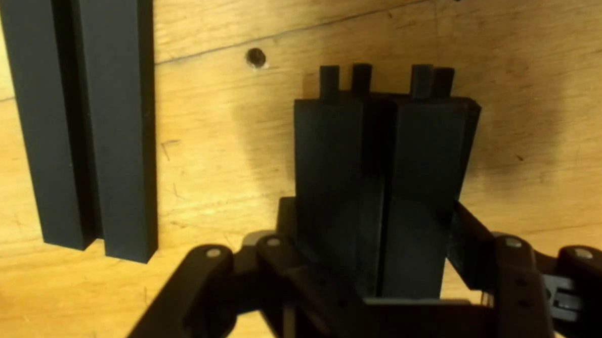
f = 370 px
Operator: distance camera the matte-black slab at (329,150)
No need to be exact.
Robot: 14 centimeters
